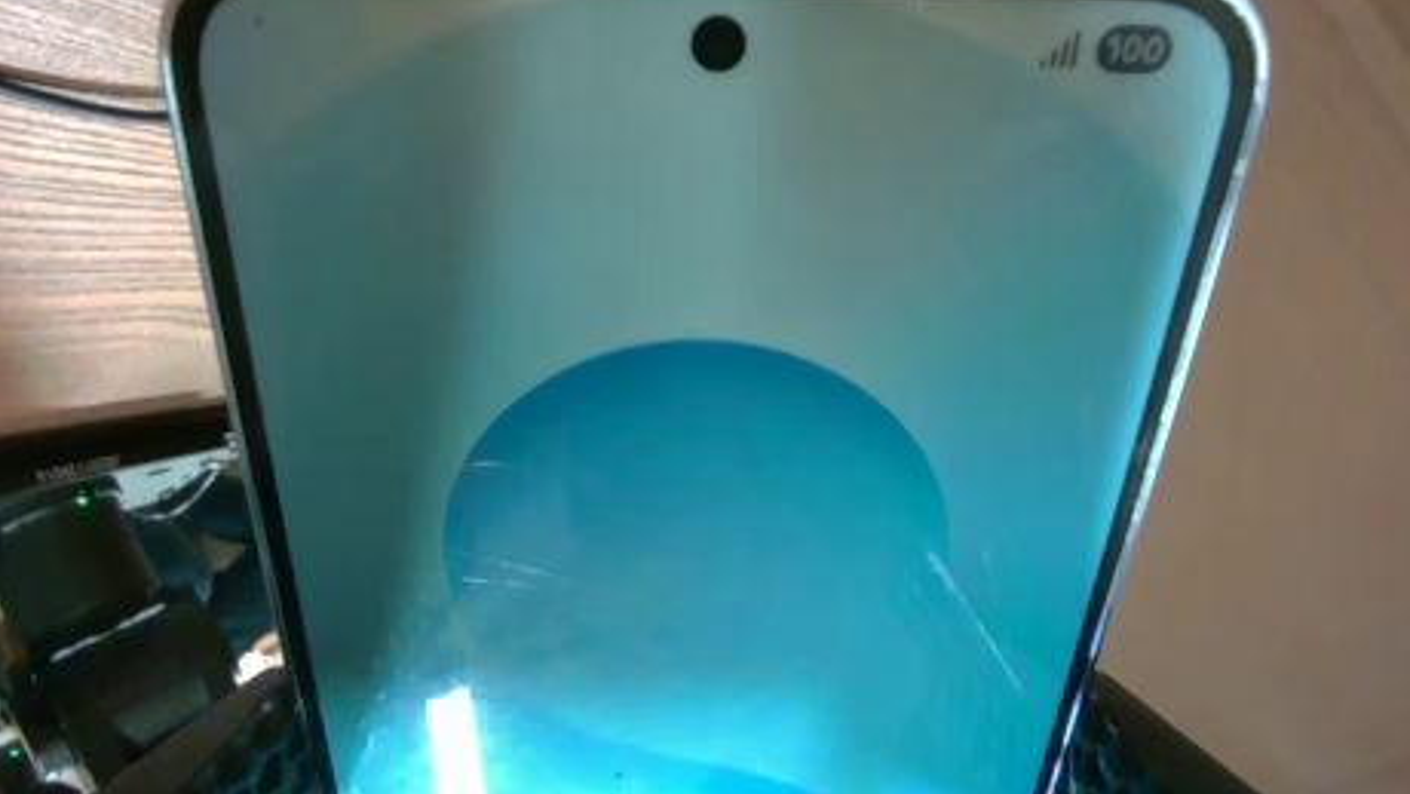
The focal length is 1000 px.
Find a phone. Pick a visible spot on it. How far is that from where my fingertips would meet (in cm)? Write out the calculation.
Where the fingertips would meet: at (675, 722), depth ≈ 9.5 cm
Phone: at (715, 234), depth ≈ 7.2 cm
Forward = object depth - fingertip depth = 7.2 - 9.5 = -2.3 cm
Right of the fingertips ≈ 0.3 cm
Down from the fingertips ≈ -4.3 cm
Distance = √(forward² + right² + down²) = √((-2.3)² + 0.3² + (-4.3)²) = 4.9 cm
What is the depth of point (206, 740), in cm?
7.6
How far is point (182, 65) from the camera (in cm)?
6.7
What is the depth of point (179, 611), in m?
0.47
